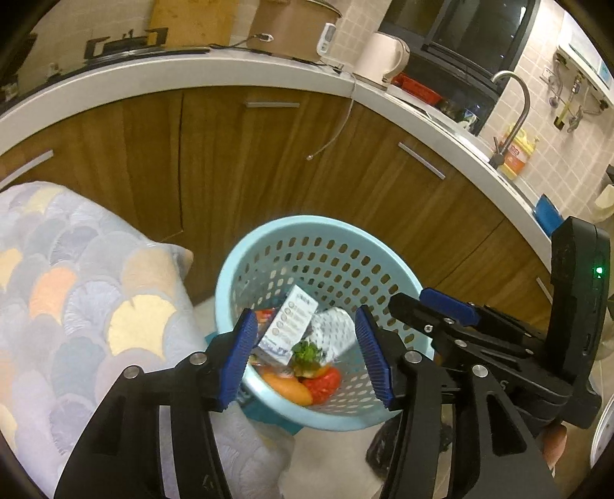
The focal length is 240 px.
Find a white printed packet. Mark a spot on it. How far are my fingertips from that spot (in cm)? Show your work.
Where the fingertips would meet: pixel (306, 315), depth ≈ 13.1 cm
White printed packet: pixel (290, 326), depth ≈ 35.4 cm
Ahead = object depth − fingertip depth = 35.4 − 13.1 = 22.3 cm
Right of the fingertips ≈ -2.6 cm
Down from the fingertips ≈ 7.7 cm
Distance = √(ahead² + right² + down²) = √(22.3² + (-2.6)² + 7.7²) = 23.7 cm
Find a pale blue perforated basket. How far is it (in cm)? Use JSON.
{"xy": [307, 230], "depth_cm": 32.8}
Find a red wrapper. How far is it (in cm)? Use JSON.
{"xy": [324, 382], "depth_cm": 34.8}
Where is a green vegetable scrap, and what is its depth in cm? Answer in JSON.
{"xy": [305, 351], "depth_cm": 33.2}
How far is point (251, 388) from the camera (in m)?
0.166
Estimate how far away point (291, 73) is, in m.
0.369
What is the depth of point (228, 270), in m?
0.231
